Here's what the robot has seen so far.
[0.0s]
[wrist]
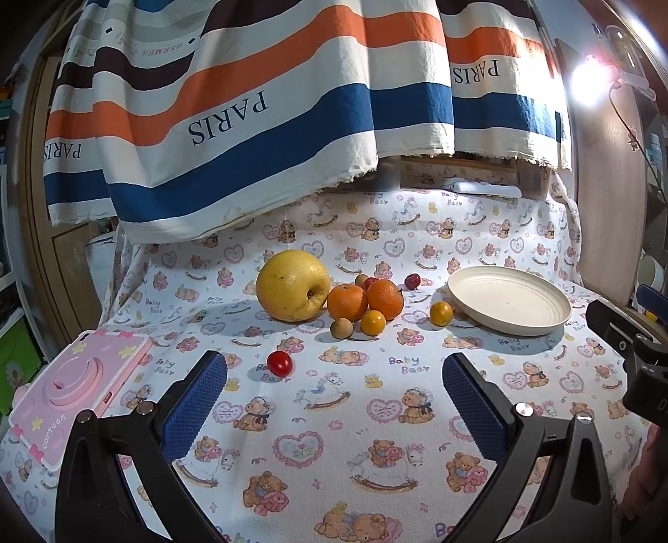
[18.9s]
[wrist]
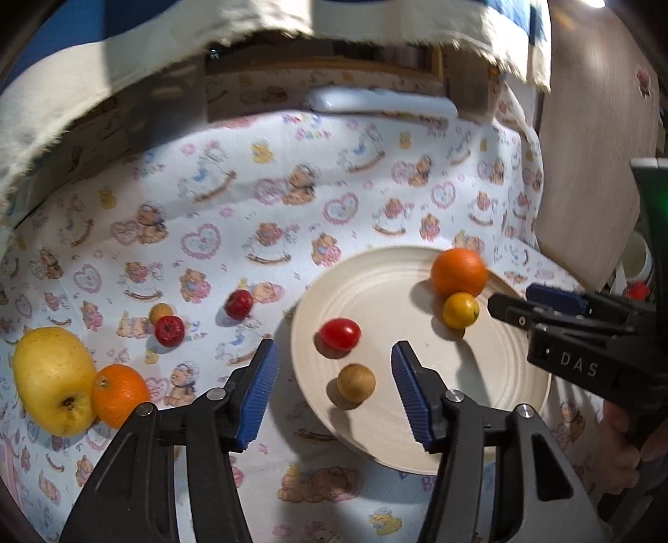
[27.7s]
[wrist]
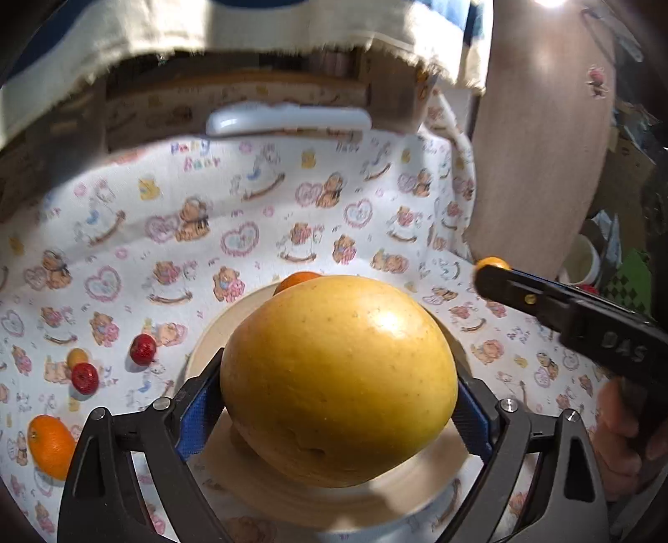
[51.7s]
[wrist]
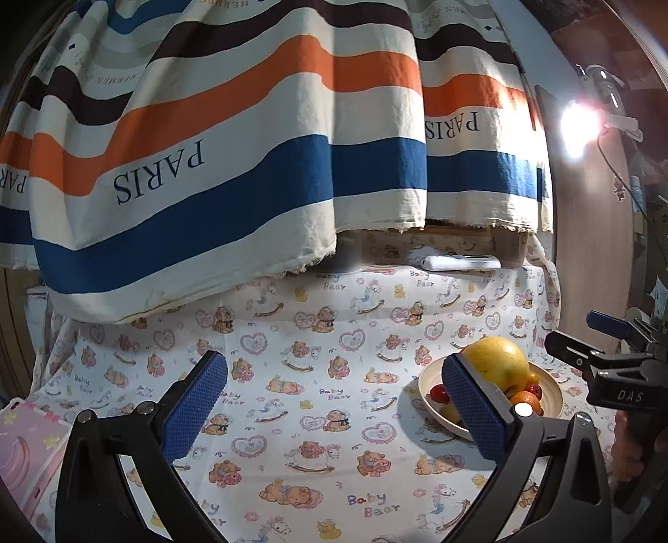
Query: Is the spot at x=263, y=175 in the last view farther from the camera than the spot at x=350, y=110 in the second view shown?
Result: yes
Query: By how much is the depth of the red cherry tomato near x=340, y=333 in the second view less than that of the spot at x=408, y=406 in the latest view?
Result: 3.8 inches
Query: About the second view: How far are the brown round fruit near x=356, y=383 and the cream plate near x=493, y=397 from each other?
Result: 4.0 inches
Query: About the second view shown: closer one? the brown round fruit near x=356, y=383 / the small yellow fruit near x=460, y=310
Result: the brown round fruit
